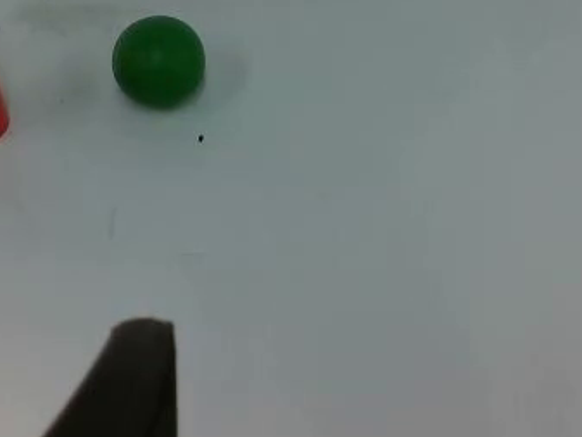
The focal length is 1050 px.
For the green ball, the width is 4.3 centimetres.
The distance from the camera to the green ball is 49.1 centimetres.
